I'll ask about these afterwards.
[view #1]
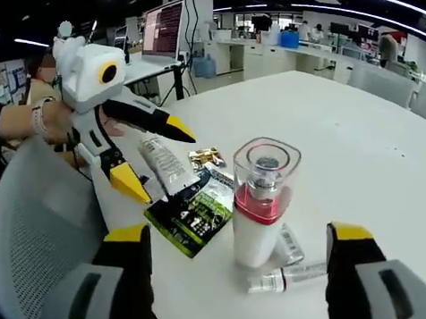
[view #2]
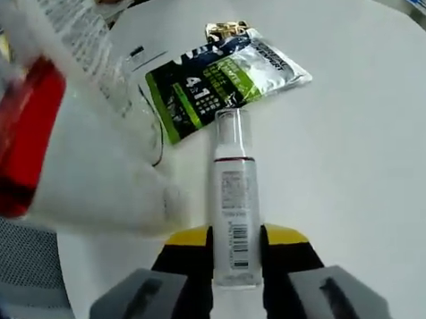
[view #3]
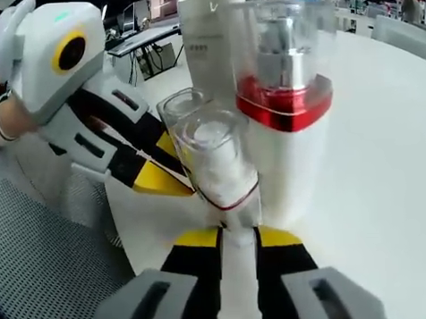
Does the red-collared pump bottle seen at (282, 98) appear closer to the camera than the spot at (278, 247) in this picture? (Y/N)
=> Y
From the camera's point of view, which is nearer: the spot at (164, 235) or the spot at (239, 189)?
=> the spot at (239, 189)
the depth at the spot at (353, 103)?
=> 238 mm
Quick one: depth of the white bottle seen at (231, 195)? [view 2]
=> 111 mm
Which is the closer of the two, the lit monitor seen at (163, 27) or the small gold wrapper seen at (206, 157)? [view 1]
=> the small gold wrapper
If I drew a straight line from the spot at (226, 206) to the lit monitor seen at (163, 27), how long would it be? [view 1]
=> 676 mm
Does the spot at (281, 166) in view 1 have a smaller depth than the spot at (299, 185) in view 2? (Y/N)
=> Y
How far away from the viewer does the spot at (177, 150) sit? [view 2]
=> 157 mm
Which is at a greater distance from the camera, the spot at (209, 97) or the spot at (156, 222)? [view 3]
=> the spot at (156, 222)
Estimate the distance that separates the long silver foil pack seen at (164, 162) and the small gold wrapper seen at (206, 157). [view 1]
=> 86 mm
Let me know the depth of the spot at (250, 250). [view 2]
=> 95 mm
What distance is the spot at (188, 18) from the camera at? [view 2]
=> 258 mm
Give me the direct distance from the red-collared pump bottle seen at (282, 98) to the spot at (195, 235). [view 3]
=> 80 mm
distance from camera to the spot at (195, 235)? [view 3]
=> 97 mm
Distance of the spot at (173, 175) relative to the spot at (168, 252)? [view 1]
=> 138 mm
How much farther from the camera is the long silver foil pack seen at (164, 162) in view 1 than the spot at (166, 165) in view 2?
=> 191 mm
